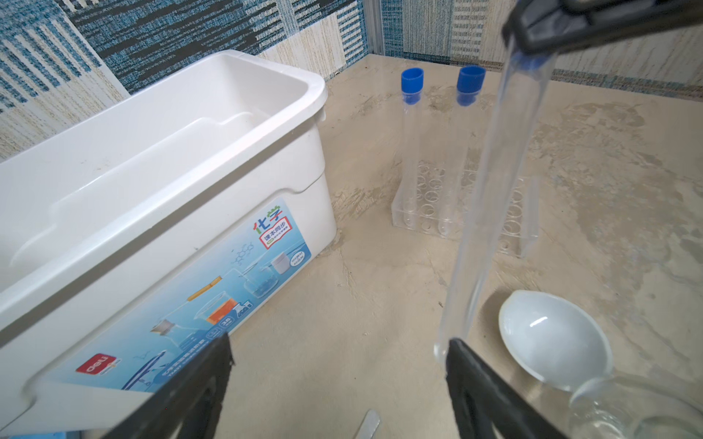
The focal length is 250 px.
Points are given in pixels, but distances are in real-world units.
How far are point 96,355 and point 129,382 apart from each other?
0.049 m

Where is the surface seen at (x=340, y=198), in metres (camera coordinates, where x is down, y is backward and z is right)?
(-0.018, -0.349, 0.004)

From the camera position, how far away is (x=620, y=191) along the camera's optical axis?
25.9cm

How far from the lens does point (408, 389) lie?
19.9 centimetres

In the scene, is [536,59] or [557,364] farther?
[557,364]

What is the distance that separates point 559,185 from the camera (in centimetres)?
28.1

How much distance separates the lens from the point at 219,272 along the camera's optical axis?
199 millimetres

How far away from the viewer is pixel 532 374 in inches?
6.73

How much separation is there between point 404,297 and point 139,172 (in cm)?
34.0

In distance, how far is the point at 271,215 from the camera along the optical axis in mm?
207

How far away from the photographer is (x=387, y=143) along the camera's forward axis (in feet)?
1.319

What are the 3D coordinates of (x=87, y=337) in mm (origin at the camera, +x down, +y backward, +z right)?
(74, -154, -157)

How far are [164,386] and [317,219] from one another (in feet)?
0.630

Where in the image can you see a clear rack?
(521, 228)

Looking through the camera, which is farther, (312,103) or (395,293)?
(395,293)

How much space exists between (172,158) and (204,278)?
20.2 centimetres

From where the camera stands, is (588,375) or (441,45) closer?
(588,375)

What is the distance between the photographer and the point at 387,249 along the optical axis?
282mm
